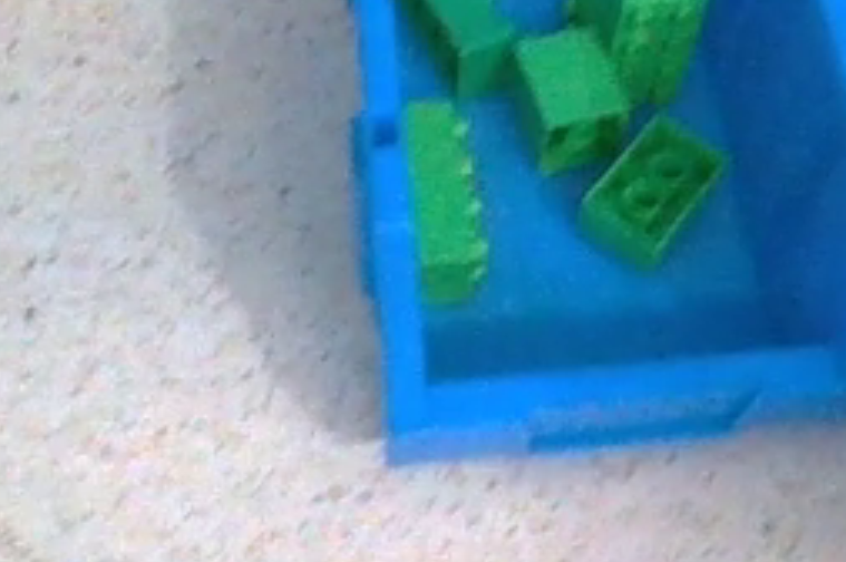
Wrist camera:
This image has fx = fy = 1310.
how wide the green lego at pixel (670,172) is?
Looks like 3.4 cm.
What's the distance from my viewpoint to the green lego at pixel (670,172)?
Approximately 47.0 cm.
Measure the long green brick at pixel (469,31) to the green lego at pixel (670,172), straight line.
That's roughly 8.8 cm.
